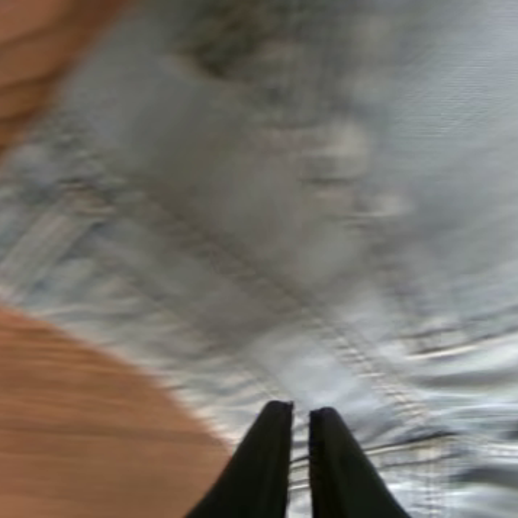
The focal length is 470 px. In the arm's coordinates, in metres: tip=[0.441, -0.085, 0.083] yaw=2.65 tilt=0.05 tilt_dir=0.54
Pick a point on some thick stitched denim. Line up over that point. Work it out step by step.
Thick stitched denim: pixel (383, 206)
Spot straight below the gripper: (308, 235)
Offset right in the picture ~ 0.026 m
Offset up in the picture ~ 0.011 m
Picture right, in the arm's axes = (cos(yaw), sin(yaw)) = (cos(2.65), sin(2.65)) = (-0.882, 0.472)
Picture up, in the arm's axes = (-sin(yaw), cos(yaw)) = (-0.472, -0.882)
Move = offset right * picture right + offset up * picture up = 0.026 * (-0.882, 0.472) + 0.011 * (-0.472, -0.882) = (-0.028, 0.003) m
Target = tip + move = (0.441, -0.085) + (-0.028, 0.003) = (0.413, -0.082) m
Distance to move = sqrt((-0.028)**2 + 0.003**2) = 0.028 m
Lined up to begin with (within 0.02 m)? 0.028 >= 0.02, so no
